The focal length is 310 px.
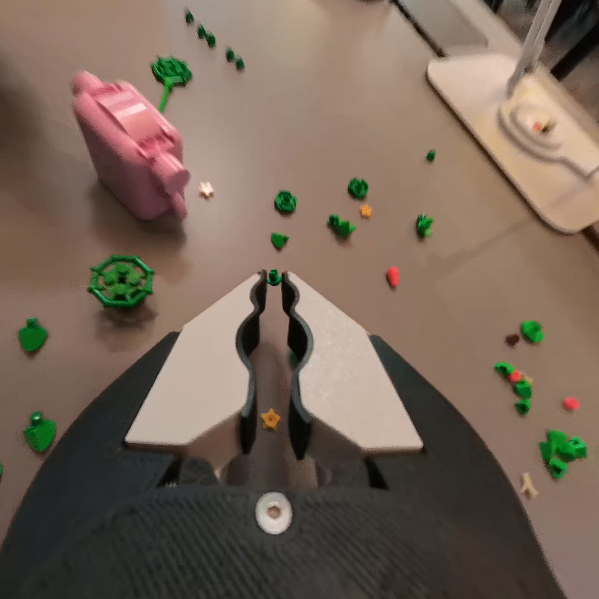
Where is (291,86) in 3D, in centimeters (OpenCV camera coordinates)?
(-0.8, -18.4, 26.5)

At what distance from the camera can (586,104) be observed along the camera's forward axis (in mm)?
2216

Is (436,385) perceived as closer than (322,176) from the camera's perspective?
Yes

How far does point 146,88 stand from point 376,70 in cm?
22.4

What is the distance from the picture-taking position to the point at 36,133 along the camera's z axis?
0.175m

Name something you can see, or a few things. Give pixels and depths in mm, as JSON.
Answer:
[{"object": "green lattice wheel", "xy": [120, 281], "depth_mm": 141}, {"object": "grey table", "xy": [305, 75], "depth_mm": 276}]

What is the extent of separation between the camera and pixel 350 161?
25.2cm

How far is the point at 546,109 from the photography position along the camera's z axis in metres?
0.374

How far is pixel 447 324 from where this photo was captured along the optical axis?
21.8cm

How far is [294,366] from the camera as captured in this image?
17.2cm

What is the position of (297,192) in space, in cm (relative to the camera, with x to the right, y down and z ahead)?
(-0.3, -7.8, 22.2)

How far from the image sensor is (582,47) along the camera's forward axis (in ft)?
4.621

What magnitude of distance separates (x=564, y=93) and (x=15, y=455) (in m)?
0.626

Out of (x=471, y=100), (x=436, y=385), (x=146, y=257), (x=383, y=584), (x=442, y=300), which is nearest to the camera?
(x=383, y=584)

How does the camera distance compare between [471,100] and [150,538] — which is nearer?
[150,538]

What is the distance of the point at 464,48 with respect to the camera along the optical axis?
387 mm

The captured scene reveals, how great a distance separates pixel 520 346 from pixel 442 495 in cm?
21.5

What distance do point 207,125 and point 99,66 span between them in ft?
0.284
